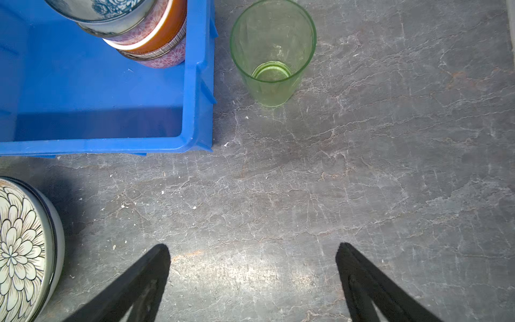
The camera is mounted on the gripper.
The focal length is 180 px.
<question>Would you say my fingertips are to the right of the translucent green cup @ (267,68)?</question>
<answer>No</answer>
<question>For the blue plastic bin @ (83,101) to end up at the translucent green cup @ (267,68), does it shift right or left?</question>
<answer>right</answer>
